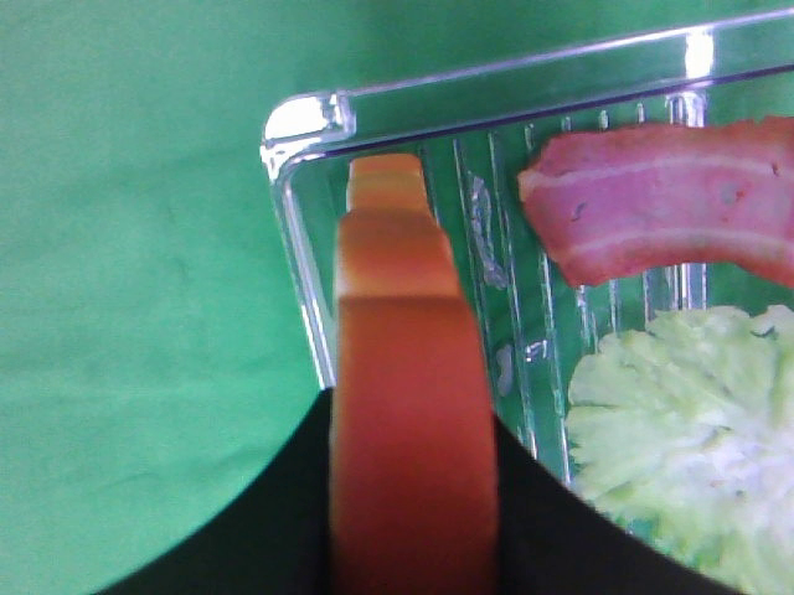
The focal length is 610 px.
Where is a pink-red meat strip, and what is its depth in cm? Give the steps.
Pixel: (624, 201)
Endpoints: (656, 124), (656, 265)
Span in pixels = 265 - 124 = 141 px
Real span: about 4.4 cm
Depth = focal length * real span / span in pixels = 610 * 4.4 / 141 = 19.0 cm
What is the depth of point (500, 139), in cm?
18.7
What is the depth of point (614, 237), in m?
0.194
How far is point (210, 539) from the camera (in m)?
0.070
